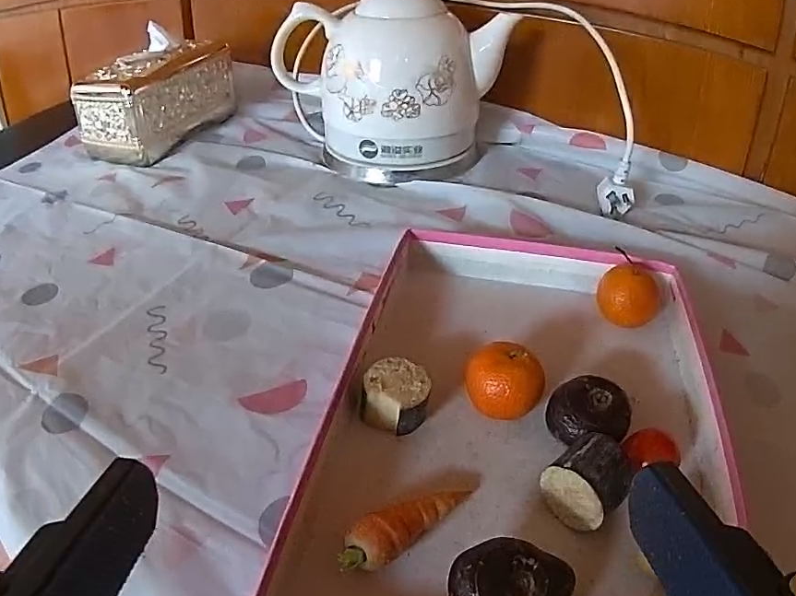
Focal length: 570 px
- Seen from the camera, which direction should I sweep my arm to get from the carrot over to the smaller orange @ (501, 376): left or right?
- right
- Suppose one were moved onto the camera's line of sight to the other, both keeping their distances. Which of the white kettle or the smaller orange @ (501, 376) would be blocked?
- the white kettle
- In standard pixel coordinates, does the carrot have a larger x-coordinate than the smaller orange @ (501, 376)?
- no
- Comparing closeness to the camera, which of these claims is a mistake: the smaller orange @ (501, 376) is nearer or the white kettle is nearer?
- the white kettle is nearer
